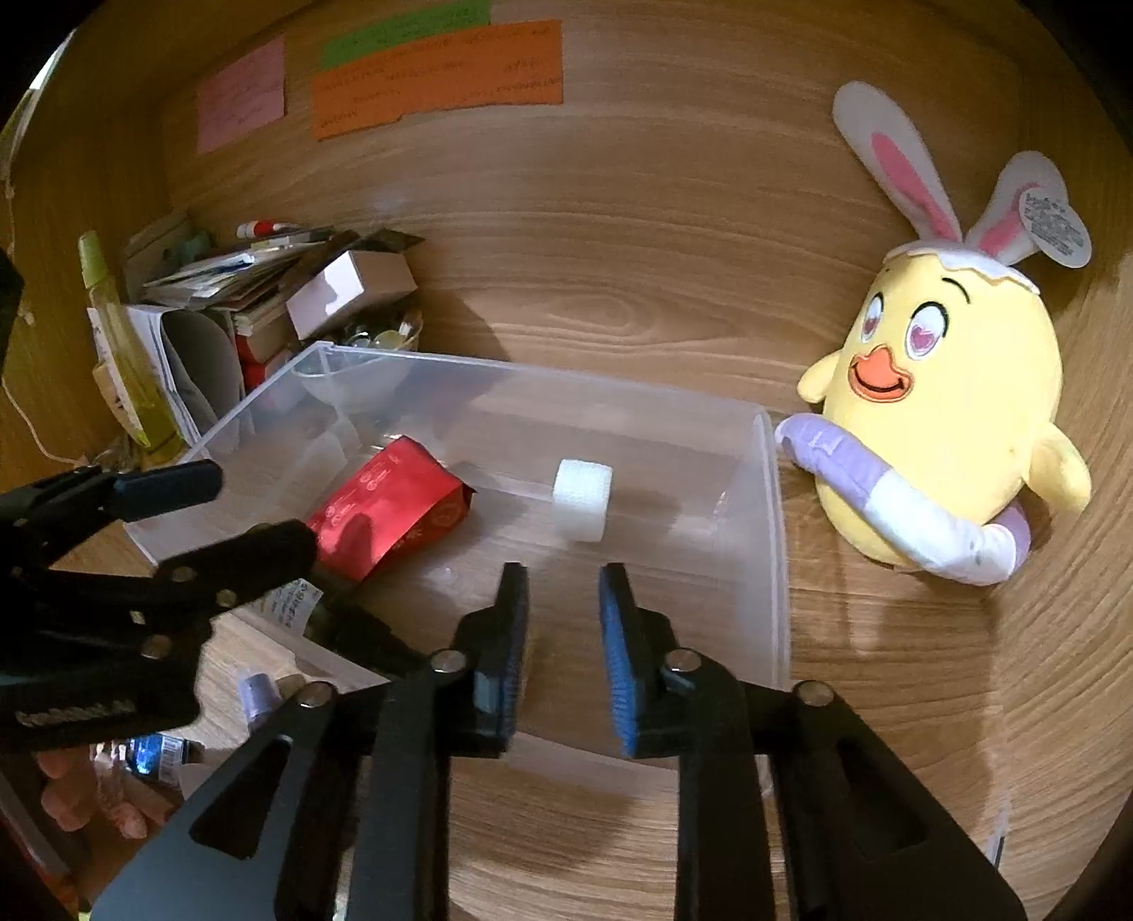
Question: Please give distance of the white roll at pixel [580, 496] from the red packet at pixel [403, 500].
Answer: Somewhere around 0.087m.

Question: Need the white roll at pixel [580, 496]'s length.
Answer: Estimated 0.038m.

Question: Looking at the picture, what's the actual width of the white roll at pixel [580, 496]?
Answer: 0.025m or so.

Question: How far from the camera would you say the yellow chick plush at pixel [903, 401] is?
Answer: Around 0.149m.

